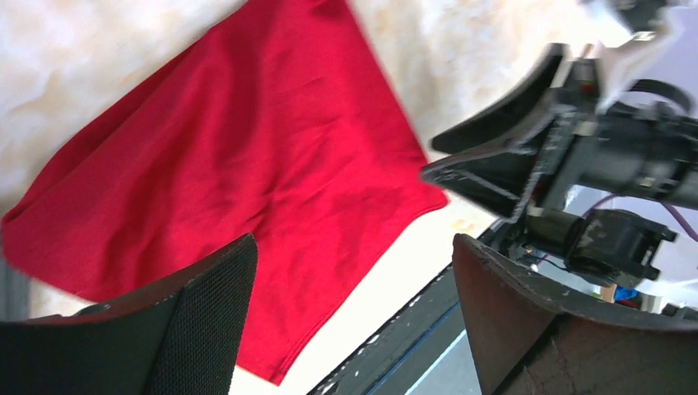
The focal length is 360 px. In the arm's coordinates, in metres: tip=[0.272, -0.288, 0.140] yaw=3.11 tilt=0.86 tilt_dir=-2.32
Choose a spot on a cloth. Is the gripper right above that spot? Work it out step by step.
Cloth: at (258, 143)
Spot straight below the gripper: (247, 188)
Error right in the image: about 0.008 m
Error up in the image: about 0.030 m
Image right, in the arm's axes = (cos(yaw), sin(yaw)) = (cos(3.11), sin(3.11)) = (-1.000, 0.032)
Image up, in the arm's axes = (-sin(yaw), cos(yaw)) = (-0.032, -1.000)
Move = error right * image right + error up * image up = 0.008 * (-1.000, 0.032) + 0.030 * (-0.032, -1.000) = (-0.009, -0.030) m
Goal = tip + move = (0.272, -0.288) + (-0.009, -0.030) = (0.263, -0.318) m
Distance to move = sqrt((-0.009)^2 + (-0.030)^2) = 0.031 m
Lined up (within 0.02 m)? 0.031 >= 0.02, so no
